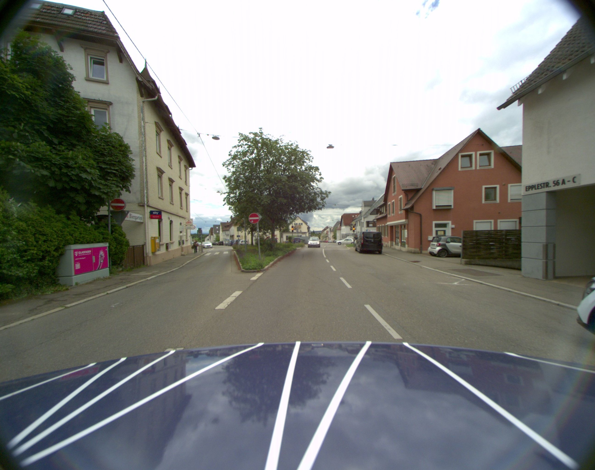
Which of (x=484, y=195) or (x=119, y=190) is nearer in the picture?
(x=119, y=190)

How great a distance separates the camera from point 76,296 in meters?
6.83

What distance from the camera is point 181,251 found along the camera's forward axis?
20159mm

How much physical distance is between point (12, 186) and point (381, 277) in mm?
13268

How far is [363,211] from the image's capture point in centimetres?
5276

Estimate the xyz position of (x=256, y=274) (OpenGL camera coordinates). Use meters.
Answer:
(-1.83, -1.61, -9.12)

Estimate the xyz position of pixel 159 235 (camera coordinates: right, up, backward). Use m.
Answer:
(-10.84, 0.15, -16.29)

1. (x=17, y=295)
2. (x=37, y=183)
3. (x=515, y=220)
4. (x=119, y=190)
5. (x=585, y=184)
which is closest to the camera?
(x=585, y=184)

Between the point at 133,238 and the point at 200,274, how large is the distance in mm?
6577

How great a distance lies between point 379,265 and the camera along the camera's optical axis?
11122 mm

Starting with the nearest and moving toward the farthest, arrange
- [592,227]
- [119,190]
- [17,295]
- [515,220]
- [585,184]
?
[585,184] < [17,295] < [592,227] < [119,190] < [515,220]

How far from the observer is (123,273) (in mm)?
11022

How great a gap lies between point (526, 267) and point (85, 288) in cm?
1597

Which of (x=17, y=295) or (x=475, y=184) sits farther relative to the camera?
(x=475, y=184)

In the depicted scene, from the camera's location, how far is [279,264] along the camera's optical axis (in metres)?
12.6

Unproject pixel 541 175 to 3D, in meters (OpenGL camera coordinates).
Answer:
(7.91, 2.01, -6.81)

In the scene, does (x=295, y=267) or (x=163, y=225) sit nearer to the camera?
(x=295, y=267)

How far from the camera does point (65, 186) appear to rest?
771cm

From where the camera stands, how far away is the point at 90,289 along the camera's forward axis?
7793 millimetres

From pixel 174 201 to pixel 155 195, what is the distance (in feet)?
17.5

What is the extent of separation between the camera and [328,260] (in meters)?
13.5

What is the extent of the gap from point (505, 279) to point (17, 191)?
18.7m

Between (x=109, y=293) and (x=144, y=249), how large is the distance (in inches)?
277
